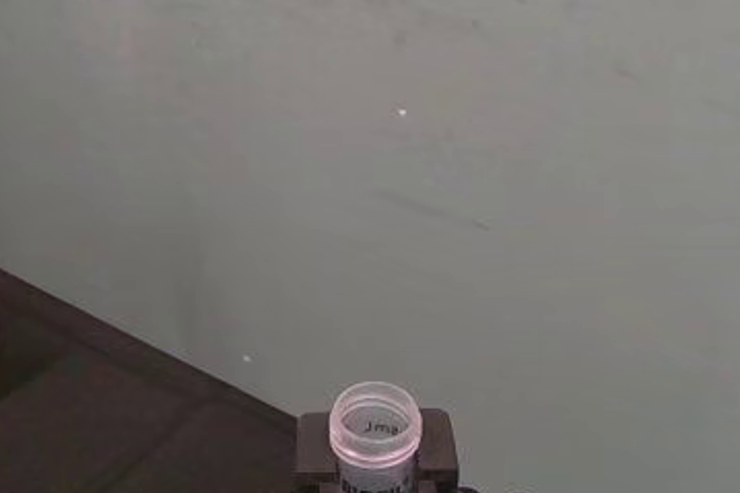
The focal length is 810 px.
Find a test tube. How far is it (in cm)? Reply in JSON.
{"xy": [374, 417], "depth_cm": 15.2}
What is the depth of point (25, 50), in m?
0.955
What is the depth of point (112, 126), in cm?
93.0
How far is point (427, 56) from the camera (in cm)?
73.7
